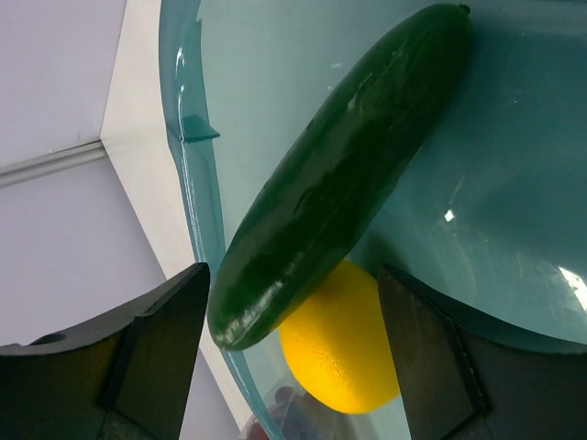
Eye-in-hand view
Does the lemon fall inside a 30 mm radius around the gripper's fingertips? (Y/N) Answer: N.
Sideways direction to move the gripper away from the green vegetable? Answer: left
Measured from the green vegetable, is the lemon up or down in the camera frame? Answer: down
